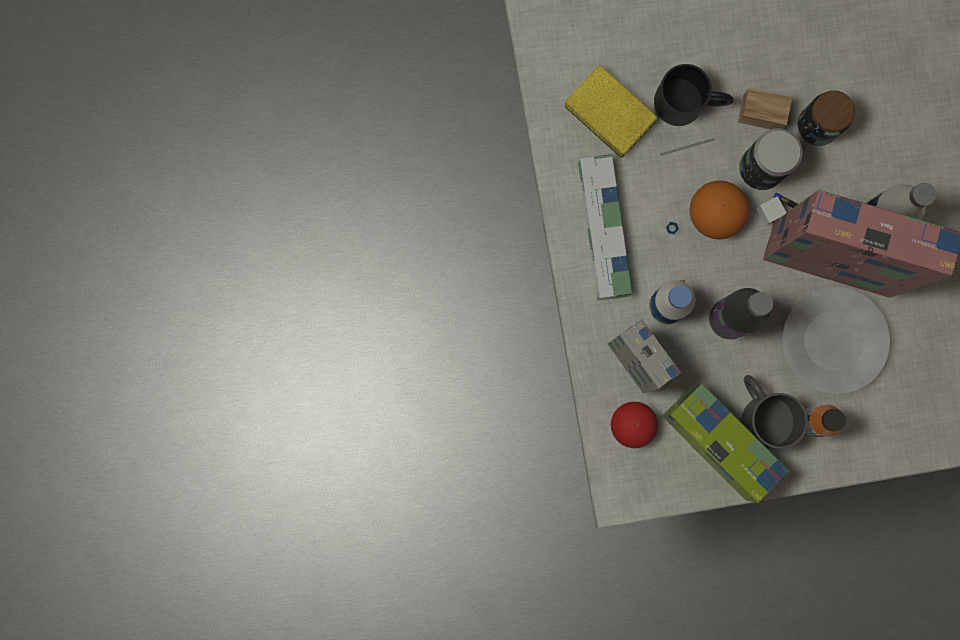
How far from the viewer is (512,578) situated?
282.7cm

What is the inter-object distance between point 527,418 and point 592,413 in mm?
744

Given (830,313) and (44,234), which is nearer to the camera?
(830,313)

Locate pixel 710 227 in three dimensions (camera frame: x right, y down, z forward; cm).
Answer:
(32.3, -13.0, 207.3)

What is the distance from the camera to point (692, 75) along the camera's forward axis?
6.945 feet

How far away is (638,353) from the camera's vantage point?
194.4 centimetres

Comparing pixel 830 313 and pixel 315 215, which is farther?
pixel 315 215

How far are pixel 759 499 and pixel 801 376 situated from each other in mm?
203

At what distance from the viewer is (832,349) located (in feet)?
6.95

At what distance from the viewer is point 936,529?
9.317ft

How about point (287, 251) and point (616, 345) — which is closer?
point (616, 345)

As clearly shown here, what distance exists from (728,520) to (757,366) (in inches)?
31.07

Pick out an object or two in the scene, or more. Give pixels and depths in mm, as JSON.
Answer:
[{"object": "box", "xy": [862, 245], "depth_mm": 1855}, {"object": "bottle", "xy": [671, 302], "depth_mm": 1984}]

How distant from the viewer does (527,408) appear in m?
2.85

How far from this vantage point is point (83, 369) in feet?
9.37

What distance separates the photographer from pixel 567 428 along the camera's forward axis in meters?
2.85

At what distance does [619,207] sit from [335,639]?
1.15 meters

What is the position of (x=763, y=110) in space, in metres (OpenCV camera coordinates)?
(0.403, -0.298, 2.105)
